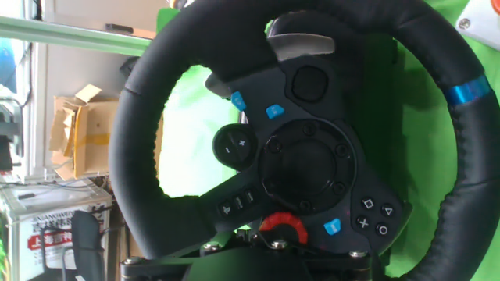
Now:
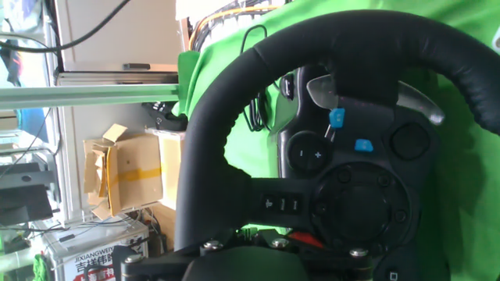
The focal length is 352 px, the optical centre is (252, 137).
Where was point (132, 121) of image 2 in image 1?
[107, 84]
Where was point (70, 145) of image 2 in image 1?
[40, 100]
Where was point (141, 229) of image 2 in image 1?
[105, 197]
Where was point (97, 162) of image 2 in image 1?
[66, 121]
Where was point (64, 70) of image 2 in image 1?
[42, 20]
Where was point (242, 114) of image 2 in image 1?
hidden
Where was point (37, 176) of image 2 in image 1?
[1, 126]
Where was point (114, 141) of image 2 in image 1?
[86, 102]
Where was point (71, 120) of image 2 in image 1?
[44, 74]
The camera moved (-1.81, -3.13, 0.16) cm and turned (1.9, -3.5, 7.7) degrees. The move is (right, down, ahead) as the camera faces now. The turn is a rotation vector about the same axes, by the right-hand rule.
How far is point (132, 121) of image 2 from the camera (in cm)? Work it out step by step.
Match in image 1: (107, 84)
Lens distortion: small
Corrected for the turn = (107, 84) rotated by (-1.9, 3.5, -7.7) degrees = (127, 115)
Parallax in y = 115 − 121 = -6 px, too small to triangulate
Depth by eye ≈ 183.4 cm
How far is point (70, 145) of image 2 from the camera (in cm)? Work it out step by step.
Match in image 1: (40, 100)
Lens distortion: small
Corrected for the turn = (40, 100) rotated by (-1.9, 3.5, -7.7) degrees = (66, 139)
Parallax in y = 139 − 145 = -6 px, too small to triangulate
Depth by eye ≈ 165.2 cm
